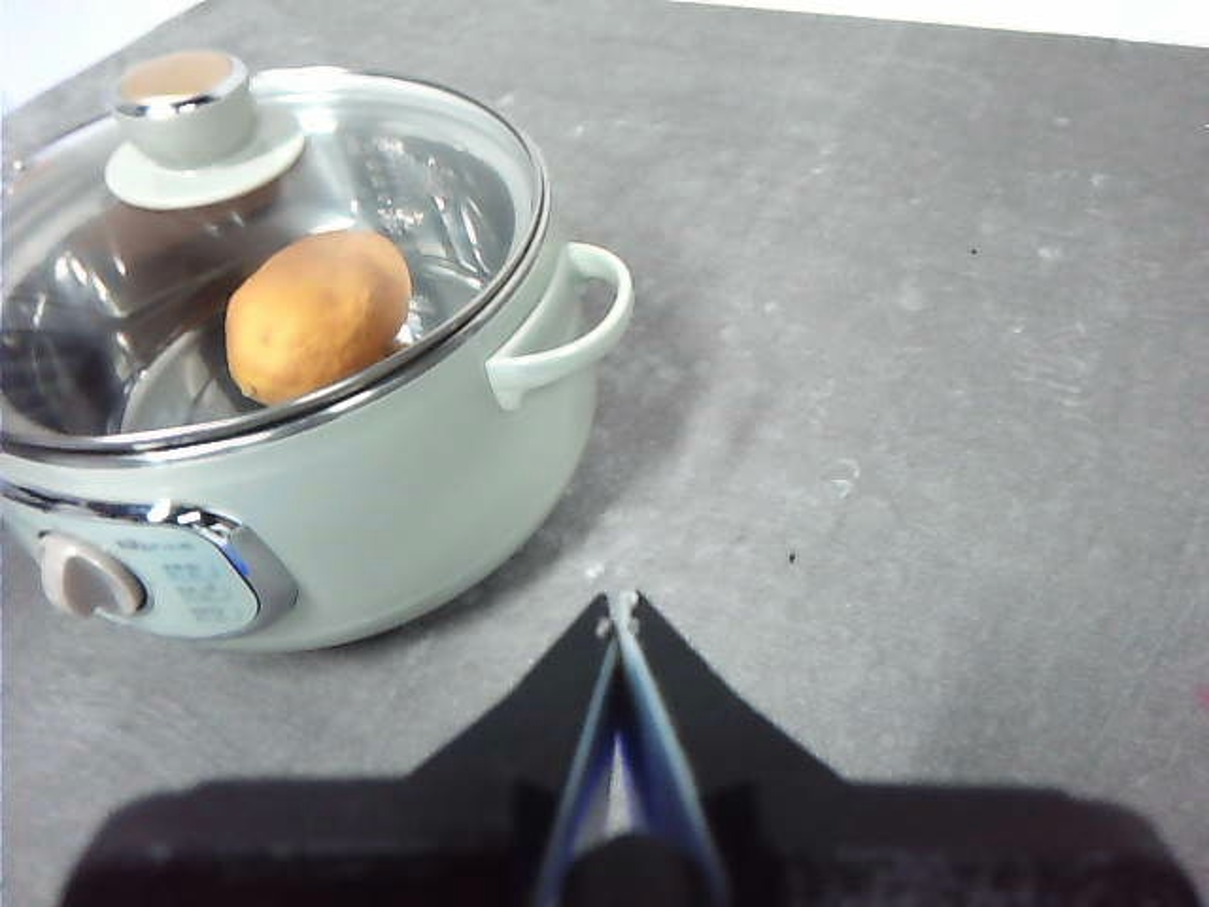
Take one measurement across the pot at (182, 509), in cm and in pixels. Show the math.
True size ≈ 25.8 cm
Opposite edges: (264, 648), (345, 70)
Size in the image = sqrt((345 - 264)^2 + (648 - 70)^2) = 584 px
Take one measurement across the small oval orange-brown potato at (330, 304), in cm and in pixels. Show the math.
True size ≈ 8.4 cm
Opposite edges: (227, 350), (407, 271)
Size in the image = sqrt((407 - 227)^2 + (350 - 271)^2) = 197 px
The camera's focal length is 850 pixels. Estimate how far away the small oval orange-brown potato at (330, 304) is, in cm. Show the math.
Distance = focal length * true size / size in the image = 850 * 8.4 / 197 = 36.2 cm
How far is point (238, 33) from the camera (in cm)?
81.8
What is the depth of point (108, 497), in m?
0.264
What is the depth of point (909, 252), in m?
0.492
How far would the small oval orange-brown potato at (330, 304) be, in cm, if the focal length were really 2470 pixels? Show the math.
Distance = focal length * true size / size in the image = 2470 * 8.4 / 197 = 105.3 cm
